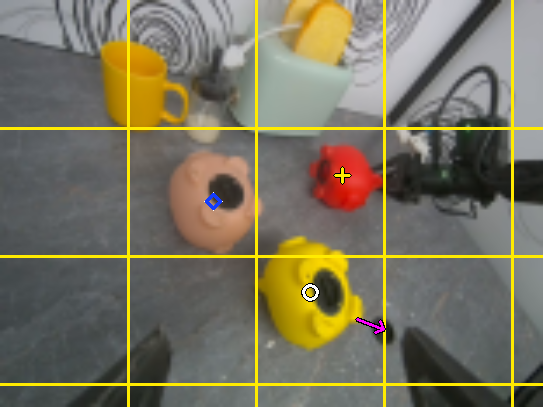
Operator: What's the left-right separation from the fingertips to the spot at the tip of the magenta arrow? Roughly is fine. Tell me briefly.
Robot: 16 cm to the right.
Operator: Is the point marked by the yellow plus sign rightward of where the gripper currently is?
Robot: yes
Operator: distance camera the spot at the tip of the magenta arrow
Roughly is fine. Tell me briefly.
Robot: Close to 39 cm.
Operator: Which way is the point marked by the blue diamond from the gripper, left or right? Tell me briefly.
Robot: It's left for the point marked by the blue diamond.
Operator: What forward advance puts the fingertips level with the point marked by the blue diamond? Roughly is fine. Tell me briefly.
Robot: 19 cm.
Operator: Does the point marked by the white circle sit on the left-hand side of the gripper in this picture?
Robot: no
